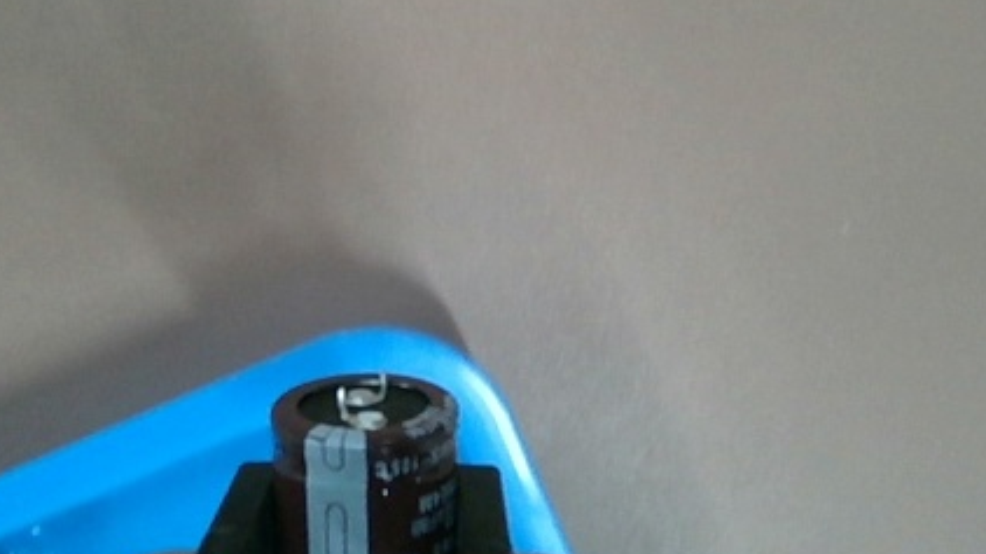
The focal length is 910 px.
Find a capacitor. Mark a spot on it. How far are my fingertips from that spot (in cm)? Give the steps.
Where the fingertips would meet: at (366, 549), depth: about 16.4 cm
Capacitor: at (365, 442), depth: about 13.0 cm
Forward = object depth - fingertip depth = 13.0 - 16.4 = -3.4 cm
Right of the fingertips: about 0.2 cm
Down from the fingertips: about -2.8 cm
Distance = sqrt(forward^2 + right^2 + down^2) = sqrt((-3.4)^2 + 0.2^2 + (-2.8)^2) = 4.4 cm
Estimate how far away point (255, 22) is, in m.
0.228
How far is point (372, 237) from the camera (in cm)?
24.0
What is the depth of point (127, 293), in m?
0.237
